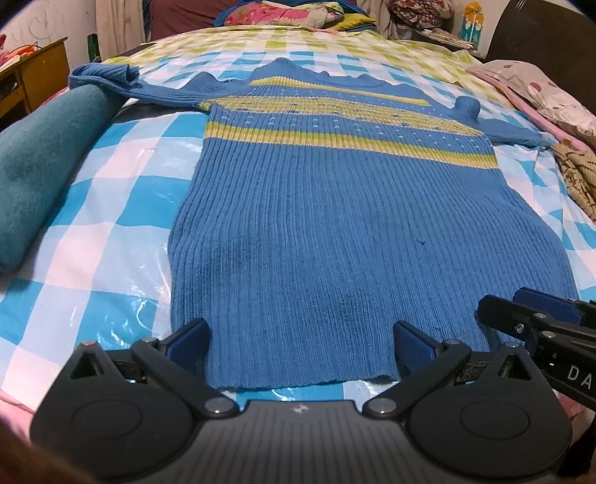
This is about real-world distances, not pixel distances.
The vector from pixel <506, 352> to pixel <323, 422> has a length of 7.0 centimetres.
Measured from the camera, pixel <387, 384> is 12.2 centimetres away.
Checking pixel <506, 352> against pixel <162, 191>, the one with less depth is pixel <506, 352>.
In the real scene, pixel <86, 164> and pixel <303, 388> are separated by 30.7 centimetres, point to point.
